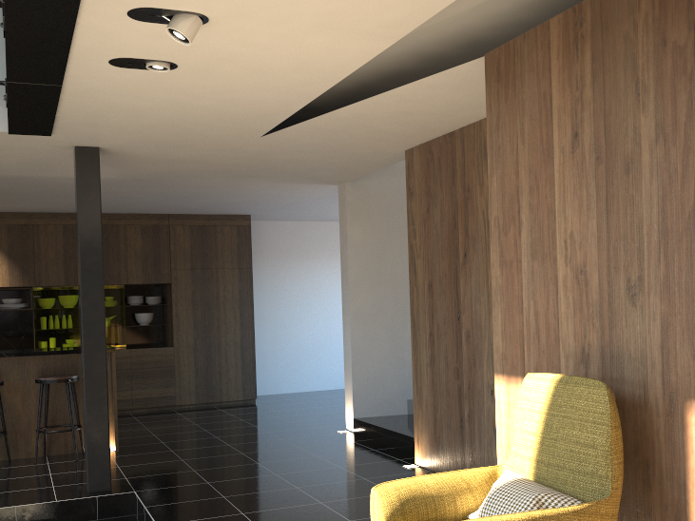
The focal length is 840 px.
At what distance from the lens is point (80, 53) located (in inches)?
169

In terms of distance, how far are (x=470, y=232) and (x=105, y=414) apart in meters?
3.17

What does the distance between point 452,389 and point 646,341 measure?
3318 millimetres

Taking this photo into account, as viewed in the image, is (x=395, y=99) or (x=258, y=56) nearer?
(x=258, y=56)

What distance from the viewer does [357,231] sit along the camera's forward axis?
30.0 feet

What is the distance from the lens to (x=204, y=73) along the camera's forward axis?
15.4 feet

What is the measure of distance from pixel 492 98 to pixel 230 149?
3.17 m

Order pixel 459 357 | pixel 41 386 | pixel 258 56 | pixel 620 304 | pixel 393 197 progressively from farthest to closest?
pixel 393 197 → pixel 41 386 → pixel 459 357 → pixel 258 56 → pixel 620 304

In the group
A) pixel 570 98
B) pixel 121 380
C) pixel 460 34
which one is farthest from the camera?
pixel 121 380

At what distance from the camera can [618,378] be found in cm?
342

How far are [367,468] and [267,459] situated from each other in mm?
1074

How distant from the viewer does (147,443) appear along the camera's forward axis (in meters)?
8.87

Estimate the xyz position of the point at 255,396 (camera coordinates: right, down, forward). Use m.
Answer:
(-1.32, 1.96, 12.09)

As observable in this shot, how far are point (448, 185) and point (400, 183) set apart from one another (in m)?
2.78

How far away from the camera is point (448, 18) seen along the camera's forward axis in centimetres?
483

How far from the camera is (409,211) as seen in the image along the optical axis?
7180mm

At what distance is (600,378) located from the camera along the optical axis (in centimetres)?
353

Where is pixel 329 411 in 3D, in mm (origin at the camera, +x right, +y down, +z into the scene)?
(-233, 1949, 10847)

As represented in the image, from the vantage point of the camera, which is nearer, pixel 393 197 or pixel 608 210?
pixel 608 210

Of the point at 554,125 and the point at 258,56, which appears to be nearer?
the point at 554,125

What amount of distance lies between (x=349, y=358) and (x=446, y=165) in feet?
10.6

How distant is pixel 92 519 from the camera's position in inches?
254

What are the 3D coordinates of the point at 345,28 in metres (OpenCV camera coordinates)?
(-0.01, -1.07, 3.97)
